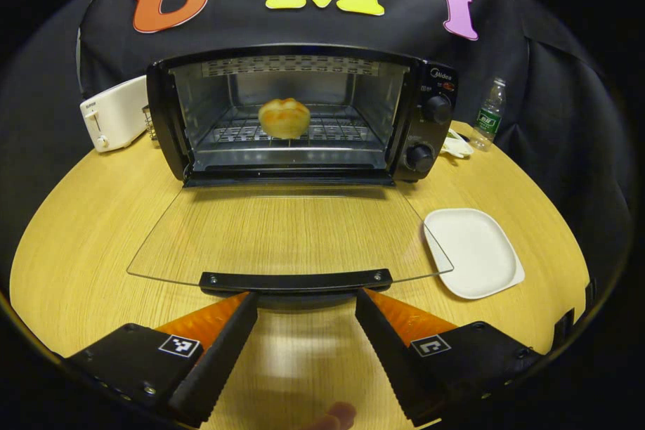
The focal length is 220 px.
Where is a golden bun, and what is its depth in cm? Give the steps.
Location: (284, 117)
Edges: (258, 118), (310, 118)
Apparent size = 310 - 258 = 52 px
Actual size ≈ 6.7 cm
Distance = focal length · actual size / apparent size = 220 · 6.7 / 52 = 28.3 cm
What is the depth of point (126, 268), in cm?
17.6
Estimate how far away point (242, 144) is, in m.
0.298
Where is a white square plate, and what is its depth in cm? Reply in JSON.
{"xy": [473, 252], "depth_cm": 20.6}
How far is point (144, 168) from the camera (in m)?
0.319
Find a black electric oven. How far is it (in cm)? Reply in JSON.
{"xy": [425, 115], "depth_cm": 20.9}
